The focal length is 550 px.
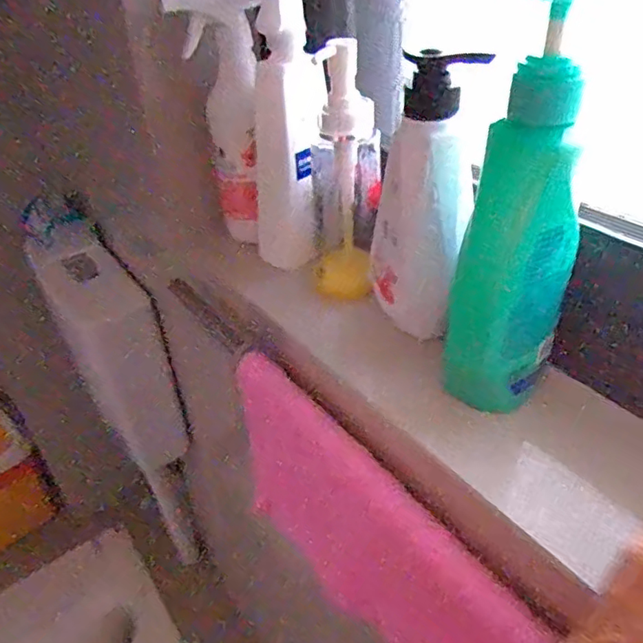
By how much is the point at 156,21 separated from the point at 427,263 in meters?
0.30

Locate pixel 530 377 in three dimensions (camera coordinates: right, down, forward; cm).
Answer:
(13.6, 3.7, 36.0)

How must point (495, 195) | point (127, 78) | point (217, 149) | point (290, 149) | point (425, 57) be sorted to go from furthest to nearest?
1. point (217, 149)
2. point (290, 149)
3. point (127, 78)
4. point (425, 57)
5. point (495, 195)

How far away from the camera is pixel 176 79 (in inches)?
18.85

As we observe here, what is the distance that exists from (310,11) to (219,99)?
0.11 meters

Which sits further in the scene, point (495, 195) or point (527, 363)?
point (527, 363)

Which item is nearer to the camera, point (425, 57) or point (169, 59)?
point (425, 57)

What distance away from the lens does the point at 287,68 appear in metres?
0.42

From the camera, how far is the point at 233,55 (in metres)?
0.48

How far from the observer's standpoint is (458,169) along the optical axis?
352 millimetres

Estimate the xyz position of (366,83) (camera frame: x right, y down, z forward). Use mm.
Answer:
(43, -224, 512)

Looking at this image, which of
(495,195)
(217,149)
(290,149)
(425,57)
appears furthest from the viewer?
(217,149)

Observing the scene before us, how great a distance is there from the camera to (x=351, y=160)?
1.414 feet

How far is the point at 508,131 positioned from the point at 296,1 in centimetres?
23.9

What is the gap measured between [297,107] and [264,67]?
0.04 metres

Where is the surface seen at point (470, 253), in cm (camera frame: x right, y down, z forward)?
(8.5, -3.8, 31.3)

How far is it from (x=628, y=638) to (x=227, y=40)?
49.0 cm

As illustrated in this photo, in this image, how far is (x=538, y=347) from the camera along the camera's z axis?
0.34 m

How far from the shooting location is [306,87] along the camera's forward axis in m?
0.45

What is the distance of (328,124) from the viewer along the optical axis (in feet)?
1.38

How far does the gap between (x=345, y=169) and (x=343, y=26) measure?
0.15 metres

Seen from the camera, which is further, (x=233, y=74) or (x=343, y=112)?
(x=233, y=74)

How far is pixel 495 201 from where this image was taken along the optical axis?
11.59 inches
